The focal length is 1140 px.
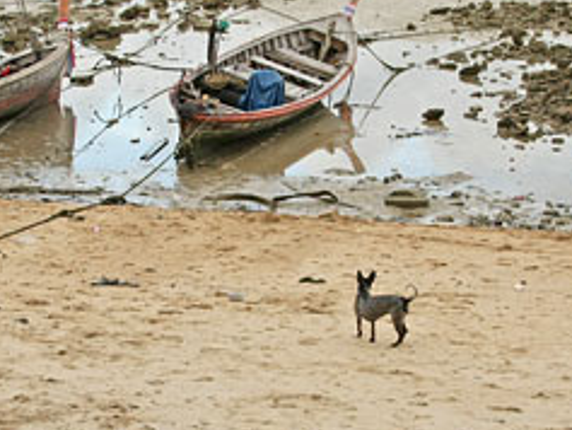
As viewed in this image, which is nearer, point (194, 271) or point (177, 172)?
point (194, 271)

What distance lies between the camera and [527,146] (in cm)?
1953

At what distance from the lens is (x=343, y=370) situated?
9.48m

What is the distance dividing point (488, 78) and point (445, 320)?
13.8m

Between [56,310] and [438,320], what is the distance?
3728 millimetres

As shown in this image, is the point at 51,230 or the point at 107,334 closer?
the point at 107,334

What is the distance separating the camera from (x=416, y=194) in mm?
17075

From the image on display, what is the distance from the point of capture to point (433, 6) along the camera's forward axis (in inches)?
1330

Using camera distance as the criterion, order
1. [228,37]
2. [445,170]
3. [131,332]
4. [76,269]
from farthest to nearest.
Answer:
[228,37] → [445,170] → [76,269] → [131,332]

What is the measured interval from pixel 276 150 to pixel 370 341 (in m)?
9.75

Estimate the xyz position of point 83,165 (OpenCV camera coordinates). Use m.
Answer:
(-3.38, -0.82, 18.97)

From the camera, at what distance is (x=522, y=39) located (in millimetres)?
27100

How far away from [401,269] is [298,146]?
716cm

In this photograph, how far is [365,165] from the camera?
18909 mm

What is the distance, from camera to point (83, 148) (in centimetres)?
1994

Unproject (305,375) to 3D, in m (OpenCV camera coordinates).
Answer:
(0.16, 1.31, 9.32)

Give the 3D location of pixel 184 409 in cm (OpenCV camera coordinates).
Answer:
(-75, 143, 839)

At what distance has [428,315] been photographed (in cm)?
1135

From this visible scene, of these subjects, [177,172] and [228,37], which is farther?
[228,37]

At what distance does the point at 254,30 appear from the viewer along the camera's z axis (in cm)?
3001

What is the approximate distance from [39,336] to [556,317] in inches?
197

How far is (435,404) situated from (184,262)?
18.1 feet

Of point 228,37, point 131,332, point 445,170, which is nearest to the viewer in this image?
point 131,332
